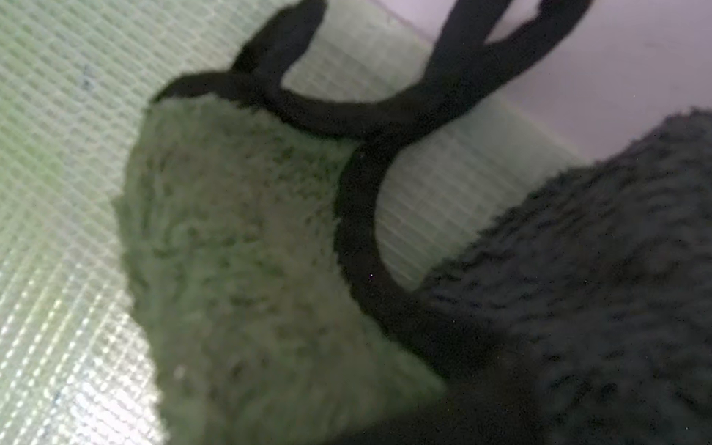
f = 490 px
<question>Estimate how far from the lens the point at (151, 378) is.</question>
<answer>0.103 m</answer>
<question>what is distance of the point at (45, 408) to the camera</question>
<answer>0.104 m</answer>
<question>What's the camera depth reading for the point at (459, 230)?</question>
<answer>0.102 m</answer>
